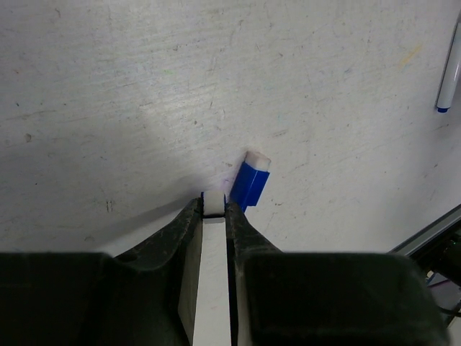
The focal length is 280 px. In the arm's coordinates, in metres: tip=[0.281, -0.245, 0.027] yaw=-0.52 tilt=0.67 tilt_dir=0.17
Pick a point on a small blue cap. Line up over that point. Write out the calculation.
Small blue cap: pixel (250, 180)
Where the gripper would land: (213, 205)
Offset right in the image: about 0.024 m
Offset up in the image: about 0.008 m
Image right, in the arm's axes = (cos(yaw), sin(yaw)) = (cos(-0.52), sin(-0.52)) = (0.868, -0.497)
Image up, in the arm's axes = (-sin(yaw), cos(yaw)) = (0.497, 0.868)
Move = offset right * image right + offset up * image up = 0.024 * (0.868, -0.497) + 0.008 * (0.497, 0.868) = (0.025, -0.005) m
Goal = tip + move = (0.281, -0.245) + (0.025, -0.005) = (0.306, -0.250) m
Distance to move = sqrt(0.025^2 + (-0.005)^2) = 0.025 m
Lined up before the move (within 0.02 m)? 0.025 >= 0.02, so no
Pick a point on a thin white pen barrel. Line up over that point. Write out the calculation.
Thin white pen barrel: pixel (444, 100)
Where the gripper would land: (213, 205)
Offset right in the image: about 0.227 m
Offset up in the image: about 0.030 m
Image right, in the arm's axes = (cos(yaw), sin(yaw)) = (cos(-0.52), sin(-0.52)) = (0.868, -0.497)
Image up, in the arm's axes = (-sin(yaw), cos(yaw)) = (0.497, 0.868)
Move = offset right * image right + offset up * image up = 0.227 * (0.868, -0.497) + 0.030 * (0.497, 0.868) = (0.212, -0.087) m
Goal = tip + move = (0.281, -0.245) + (0.212, -0.087) = (0.493, -0.332) m
Distance to move = sqrt(0.212^2 + (-0.087)^2) = 0.229 m
Lined up before the move (within 0.02 m)? 0.229 >= 0.02, so no
